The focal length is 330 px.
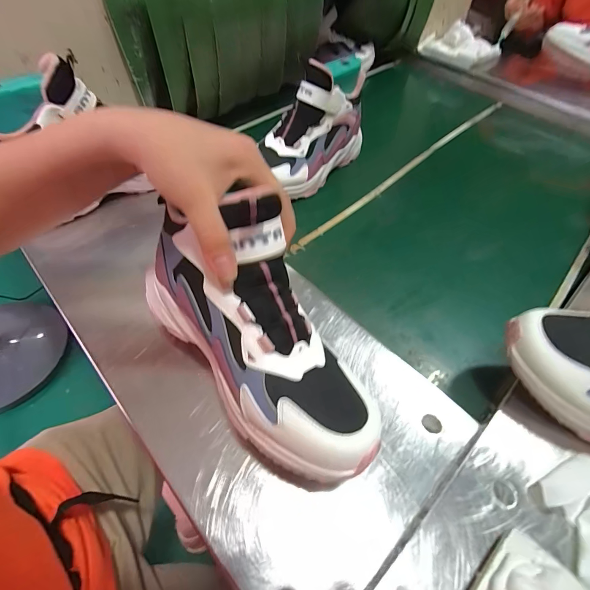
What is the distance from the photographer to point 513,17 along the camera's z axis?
2.834 ft

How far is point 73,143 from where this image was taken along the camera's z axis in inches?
9.03

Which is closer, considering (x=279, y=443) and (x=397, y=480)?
(x=279, y=443)

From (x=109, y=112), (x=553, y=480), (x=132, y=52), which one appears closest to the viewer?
(x=109, y=112)

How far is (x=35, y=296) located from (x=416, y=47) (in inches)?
55.64

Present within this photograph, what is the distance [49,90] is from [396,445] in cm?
50.9

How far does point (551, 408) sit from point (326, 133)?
468 millimetres

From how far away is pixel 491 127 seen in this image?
31.49 inches

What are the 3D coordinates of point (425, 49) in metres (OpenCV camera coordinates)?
(0.349, -0.658, 0.896)

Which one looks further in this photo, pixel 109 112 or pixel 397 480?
pixel 397 480

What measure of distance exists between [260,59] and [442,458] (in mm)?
698

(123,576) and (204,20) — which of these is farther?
(204,20)

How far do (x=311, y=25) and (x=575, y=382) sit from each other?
714mm

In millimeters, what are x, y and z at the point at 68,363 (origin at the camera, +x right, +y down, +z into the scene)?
(-768, 231, 1136)

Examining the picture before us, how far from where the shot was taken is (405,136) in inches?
40.28

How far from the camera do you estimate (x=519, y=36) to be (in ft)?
2.92

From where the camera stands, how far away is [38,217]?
266 mm

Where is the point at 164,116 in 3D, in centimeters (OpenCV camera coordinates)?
(-8.9, -12.2, 22.8)

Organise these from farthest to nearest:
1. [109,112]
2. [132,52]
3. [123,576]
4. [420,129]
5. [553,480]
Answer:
[420,129] > [132,52] > [123,576] > [553,480] > [109,112]

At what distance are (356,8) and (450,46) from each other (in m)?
0.30

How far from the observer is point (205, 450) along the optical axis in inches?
26.70

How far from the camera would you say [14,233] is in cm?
27.3

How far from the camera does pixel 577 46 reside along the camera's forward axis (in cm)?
75.5
